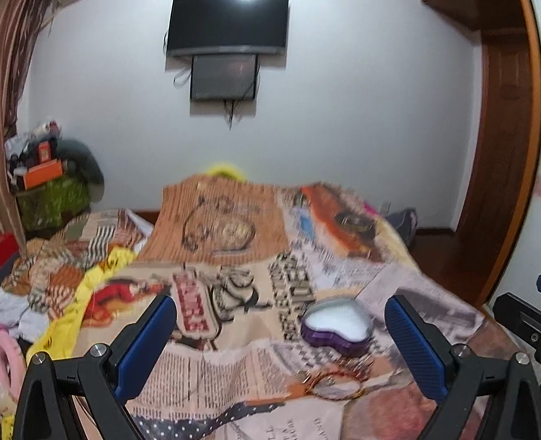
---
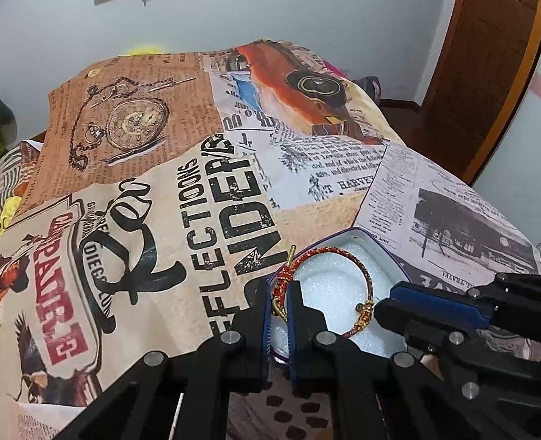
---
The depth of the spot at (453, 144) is 152 centimetres.
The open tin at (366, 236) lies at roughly 16 centimetres from the camera.
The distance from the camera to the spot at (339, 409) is 5 centimetres.
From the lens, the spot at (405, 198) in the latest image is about 23 centimetres away.
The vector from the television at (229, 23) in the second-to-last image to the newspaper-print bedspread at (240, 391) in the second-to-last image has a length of 165 centimetres.
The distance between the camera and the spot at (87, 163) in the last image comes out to 34 centimetres.
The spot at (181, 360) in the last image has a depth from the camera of 7 centimetres.
